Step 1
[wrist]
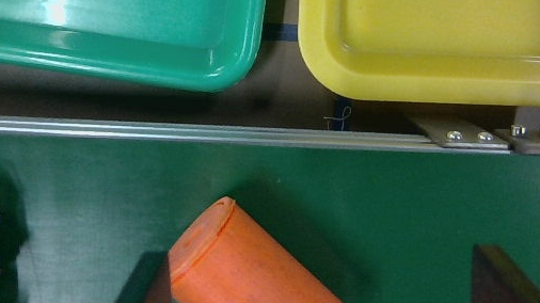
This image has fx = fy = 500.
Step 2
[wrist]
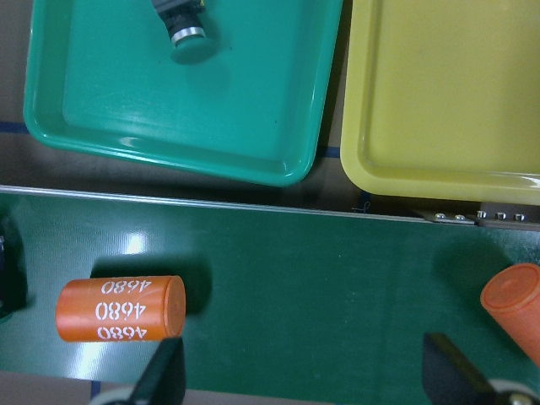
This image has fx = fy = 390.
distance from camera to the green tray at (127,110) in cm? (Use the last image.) 35.2
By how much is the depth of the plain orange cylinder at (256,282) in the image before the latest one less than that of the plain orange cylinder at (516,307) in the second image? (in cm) 5.5
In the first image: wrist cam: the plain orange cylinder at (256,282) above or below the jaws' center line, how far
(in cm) down 2.4
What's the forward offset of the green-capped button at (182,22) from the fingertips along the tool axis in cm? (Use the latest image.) 17.3
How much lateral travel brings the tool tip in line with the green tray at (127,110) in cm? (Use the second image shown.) left 14.2
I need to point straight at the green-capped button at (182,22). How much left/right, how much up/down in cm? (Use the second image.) left 8.3, up 18.3
